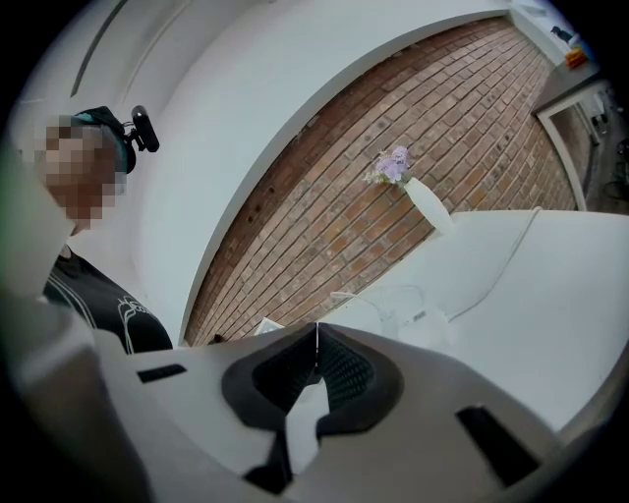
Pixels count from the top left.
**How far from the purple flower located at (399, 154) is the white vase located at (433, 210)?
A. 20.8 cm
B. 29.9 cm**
A

